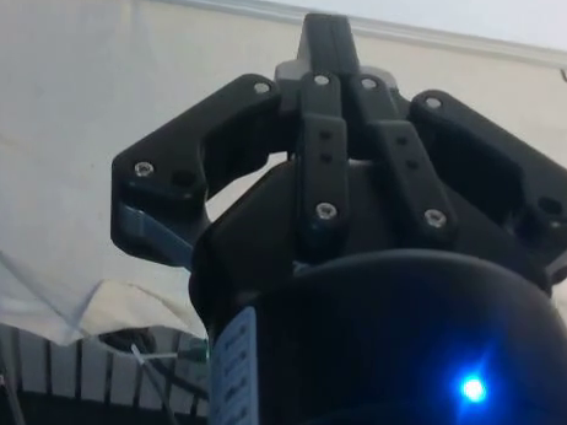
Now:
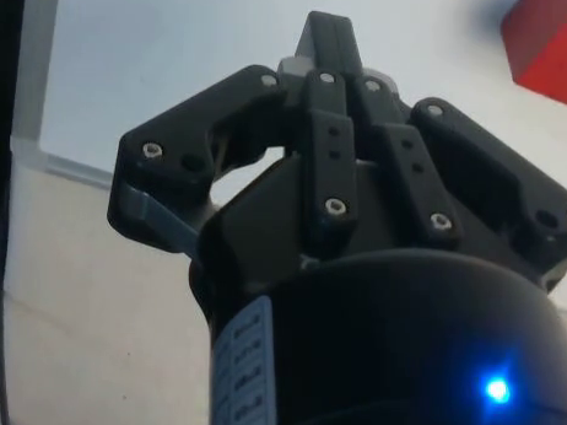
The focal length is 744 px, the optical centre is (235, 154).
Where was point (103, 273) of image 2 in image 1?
[46, 83]
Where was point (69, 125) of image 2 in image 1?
out of view
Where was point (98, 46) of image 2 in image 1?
out of view
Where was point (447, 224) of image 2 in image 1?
moved
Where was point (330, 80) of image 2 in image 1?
moved
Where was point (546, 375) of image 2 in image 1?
on the gripper
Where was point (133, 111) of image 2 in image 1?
out of view
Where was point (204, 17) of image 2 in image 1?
out of view
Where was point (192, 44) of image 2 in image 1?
out of view
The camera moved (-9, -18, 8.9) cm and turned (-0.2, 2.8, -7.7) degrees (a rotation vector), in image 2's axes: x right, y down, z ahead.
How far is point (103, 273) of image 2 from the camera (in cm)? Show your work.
Same point in image 1: (46, 83)
Lens distortion: small
With the camera's turn undone = (46, 83) rotated by (0.2, -2.8, 7.7) degrees = (18, 52)
Disparity in y = 52 - 273 = -221 px
Pixels from centre = 52 - 154 = -102 px
Depth = (focal length × move down - pixels from centre × move ahead) / disparity = (744 × (-18) - (-102) × 8.9) / (-221) = (-13392 - (-907.8)) / (-221) = -12484.2 / (-221) = 56.5 cm
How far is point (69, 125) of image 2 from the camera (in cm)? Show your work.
Same point in image 1: out of view, so can't triangulate
Estimated depth ≈ 46.7 cm
